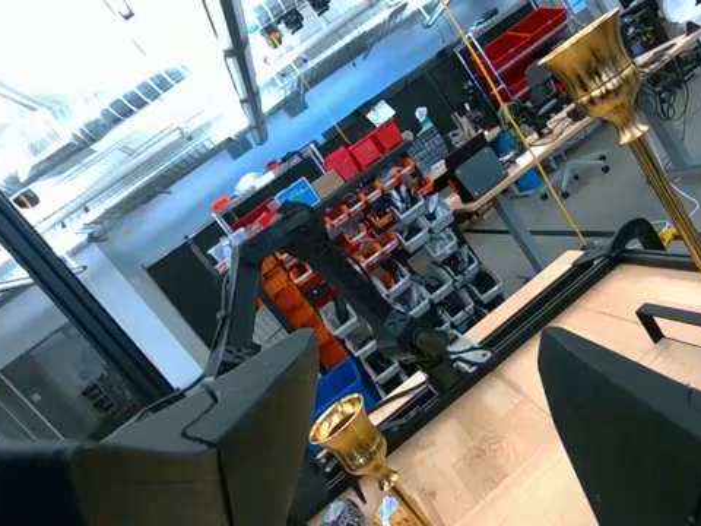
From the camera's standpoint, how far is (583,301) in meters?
0.771

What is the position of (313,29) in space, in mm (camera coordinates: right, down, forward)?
(-352, -2253, 4606)

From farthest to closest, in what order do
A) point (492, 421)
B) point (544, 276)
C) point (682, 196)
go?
point (682, 196) → point (544, 276) → point (492, 421)

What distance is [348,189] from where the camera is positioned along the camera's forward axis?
91.23 inches

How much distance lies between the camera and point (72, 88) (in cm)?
364.2

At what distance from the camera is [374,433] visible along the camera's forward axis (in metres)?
0.231

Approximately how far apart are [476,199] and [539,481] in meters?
2.138

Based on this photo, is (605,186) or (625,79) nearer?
(625,79)

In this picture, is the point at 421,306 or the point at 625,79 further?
the point at 421,306

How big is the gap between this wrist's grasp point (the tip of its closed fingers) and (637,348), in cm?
60.8

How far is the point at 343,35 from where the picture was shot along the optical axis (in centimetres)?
467.0

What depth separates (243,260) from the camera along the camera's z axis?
67.1cm

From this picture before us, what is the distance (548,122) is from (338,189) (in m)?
1.434

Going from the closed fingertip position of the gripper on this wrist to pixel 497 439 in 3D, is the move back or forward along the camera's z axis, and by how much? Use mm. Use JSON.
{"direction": "forward", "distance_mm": 519}

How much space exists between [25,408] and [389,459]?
5.061 m

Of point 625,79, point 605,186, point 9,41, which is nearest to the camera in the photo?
point 625,79

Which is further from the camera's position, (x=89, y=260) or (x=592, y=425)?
(x=89, y=260)

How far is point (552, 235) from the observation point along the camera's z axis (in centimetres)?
336.9

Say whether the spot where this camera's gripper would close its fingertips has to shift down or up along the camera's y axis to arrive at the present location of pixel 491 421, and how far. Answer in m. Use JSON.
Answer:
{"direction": "down", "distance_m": 0.209}

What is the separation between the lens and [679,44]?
2.441 metres

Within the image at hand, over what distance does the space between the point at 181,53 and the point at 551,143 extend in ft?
9.612

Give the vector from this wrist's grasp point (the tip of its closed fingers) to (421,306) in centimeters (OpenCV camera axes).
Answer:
(34.4, 19.8, 226.6)

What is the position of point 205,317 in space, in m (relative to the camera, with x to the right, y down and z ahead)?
(-1.352, 0.514, 4.531)

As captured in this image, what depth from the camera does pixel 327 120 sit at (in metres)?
4.811

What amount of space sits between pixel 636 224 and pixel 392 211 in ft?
5.281

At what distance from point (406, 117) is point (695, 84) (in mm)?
2664

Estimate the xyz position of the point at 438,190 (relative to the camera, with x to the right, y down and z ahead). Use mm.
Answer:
(486, -394, 2561)
